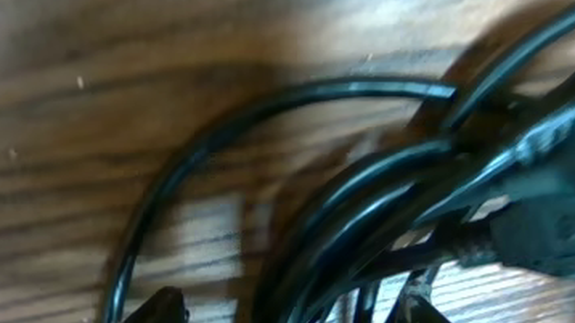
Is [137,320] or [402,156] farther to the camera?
[402,156]

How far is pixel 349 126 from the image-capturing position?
0.345ft

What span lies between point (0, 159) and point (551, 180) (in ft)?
0.326

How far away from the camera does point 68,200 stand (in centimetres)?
10.6

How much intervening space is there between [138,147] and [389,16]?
0.180 feet

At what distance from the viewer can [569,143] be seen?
0.081 metres

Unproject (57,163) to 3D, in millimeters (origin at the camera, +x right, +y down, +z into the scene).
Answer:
(-45, 0, 103)

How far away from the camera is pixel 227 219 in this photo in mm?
110

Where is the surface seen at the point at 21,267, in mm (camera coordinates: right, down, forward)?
(-55, 22, 110)

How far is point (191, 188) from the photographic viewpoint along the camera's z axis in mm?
107

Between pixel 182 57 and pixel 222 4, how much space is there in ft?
0.041

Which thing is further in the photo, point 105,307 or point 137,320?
point 105,307

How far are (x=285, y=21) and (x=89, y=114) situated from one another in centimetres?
4.2

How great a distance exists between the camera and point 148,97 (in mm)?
100

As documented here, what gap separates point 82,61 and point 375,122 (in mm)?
58

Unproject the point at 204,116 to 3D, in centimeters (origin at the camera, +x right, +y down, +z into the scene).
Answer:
(-1.6, -0.9, 10.2)

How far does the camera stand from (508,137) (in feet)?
0.275

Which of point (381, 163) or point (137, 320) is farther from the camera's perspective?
point (381, 163)

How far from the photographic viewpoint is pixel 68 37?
0.096 meters

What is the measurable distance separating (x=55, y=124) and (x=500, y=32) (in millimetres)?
89

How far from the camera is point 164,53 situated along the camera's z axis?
9.8 cm
